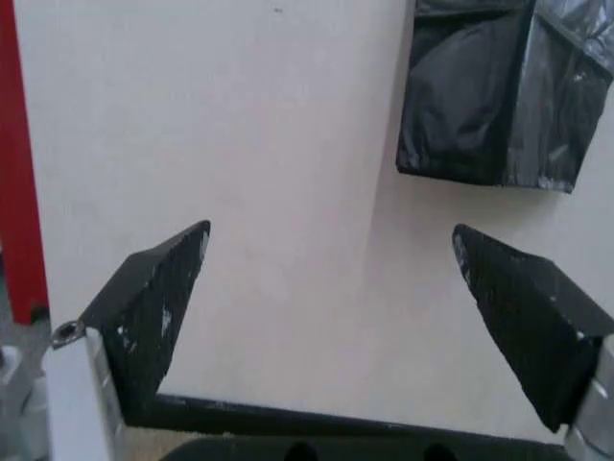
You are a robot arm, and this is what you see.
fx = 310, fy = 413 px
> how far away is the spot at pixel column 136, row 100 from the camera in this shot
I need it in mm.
It's about 368 mm away.
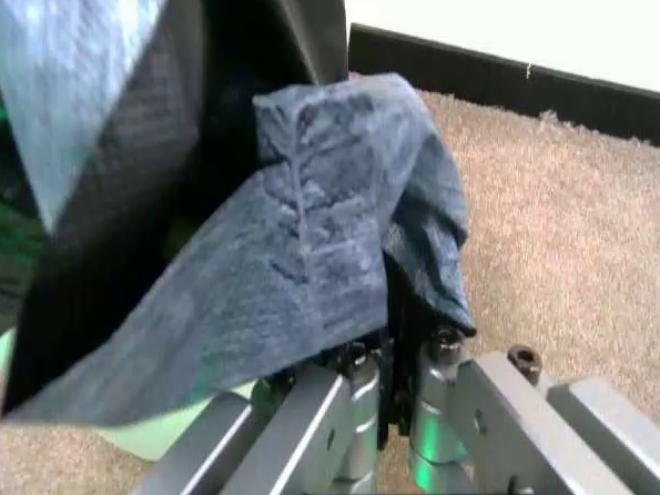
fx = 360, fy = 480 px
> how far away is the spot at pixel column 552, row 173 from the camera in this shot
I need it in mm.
It's about 440 mm away.
